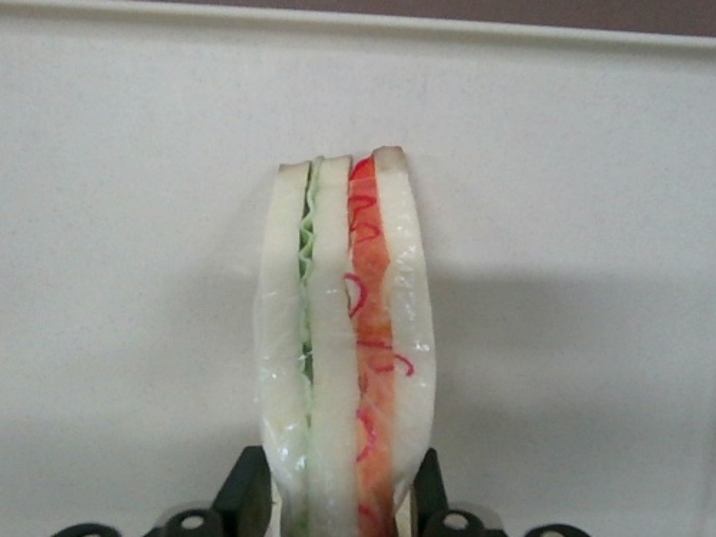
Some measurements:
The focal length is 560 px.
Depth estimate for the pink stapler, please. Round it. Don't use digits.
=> not found
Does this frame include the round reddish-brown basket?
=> no
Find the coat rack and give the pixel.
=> not in view
